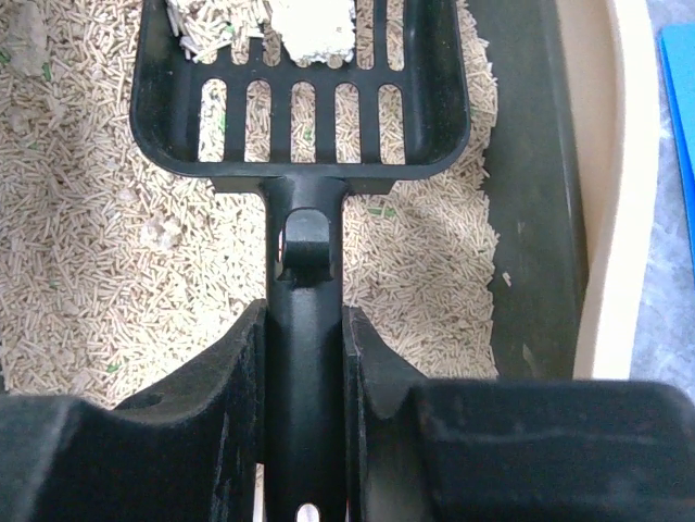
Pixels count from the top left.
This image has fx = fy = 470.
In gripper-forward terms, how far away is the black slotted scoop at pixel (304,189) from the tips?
2.0cm

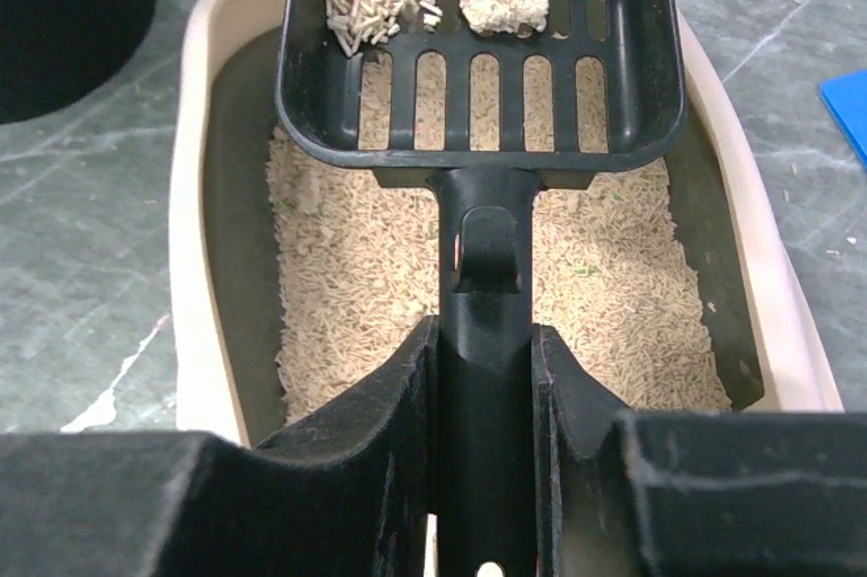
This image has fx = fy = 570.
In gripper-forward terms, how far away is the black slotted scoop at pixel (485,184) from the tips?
2.0cm

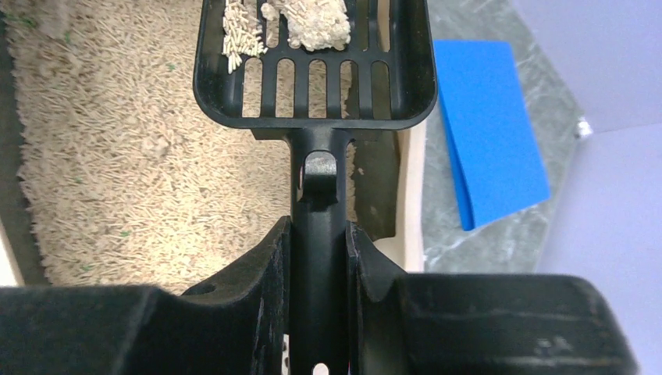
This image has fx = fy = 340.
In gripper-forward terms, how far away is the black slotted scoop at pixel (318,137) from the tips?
2.0cm

